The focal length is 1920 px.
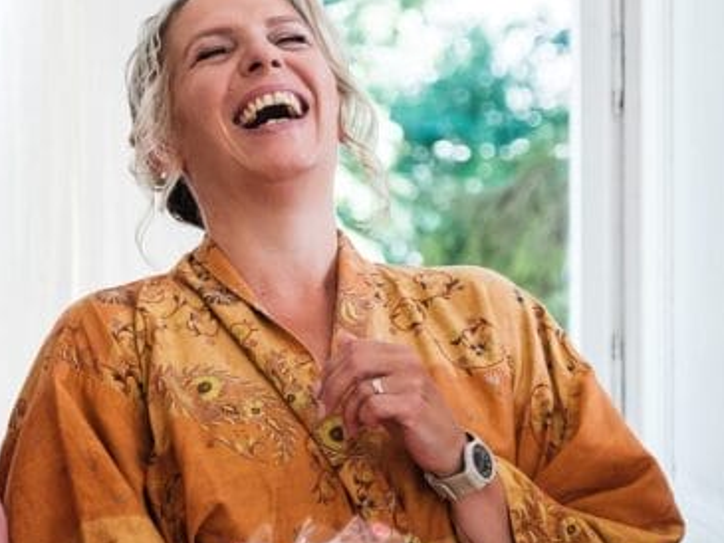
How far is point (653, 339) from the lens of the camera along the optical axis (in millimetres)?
3088

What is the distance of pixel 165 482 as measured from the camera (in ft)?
6.02

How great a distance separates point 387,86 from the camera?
328 cm

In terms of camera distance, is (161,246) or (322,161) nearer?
(322,161)

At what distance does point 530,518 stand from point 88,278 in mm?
1280

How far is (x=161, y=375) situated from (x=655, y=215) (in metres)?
1.41

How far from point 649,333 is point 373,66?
0.65 meters

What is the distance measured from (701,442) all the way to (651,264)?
1.08 ft

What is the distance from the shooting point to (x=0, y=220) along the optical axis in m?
2.92

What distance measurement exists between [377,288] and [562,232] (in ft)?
4.36

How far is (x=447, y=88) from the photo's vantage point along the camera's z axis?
328 centimetres

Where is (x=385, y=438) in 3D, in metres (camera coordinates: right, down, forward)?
(0.02, 0.16, 1.85)

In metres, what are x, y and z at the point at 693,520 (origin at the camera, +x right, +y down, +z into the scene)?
(0.50, 0.38, 2.95)

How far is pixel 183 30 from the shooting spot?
1991 millimetres

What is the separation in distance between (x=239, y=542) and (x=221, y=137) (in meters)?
0.41

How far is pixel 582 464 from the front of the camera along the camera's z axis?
1.94 metres

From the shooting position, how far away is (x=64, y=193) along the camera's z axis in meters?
2.94

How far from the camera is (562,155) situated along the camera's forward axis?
3.27 metres

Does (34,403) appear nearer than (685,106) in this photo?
Yes

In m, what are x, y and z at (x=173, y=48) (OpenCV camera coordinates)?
(-0.20, -0.23, 2.00)

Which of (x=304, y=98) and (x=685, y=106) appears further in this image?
(x=685, y=106)
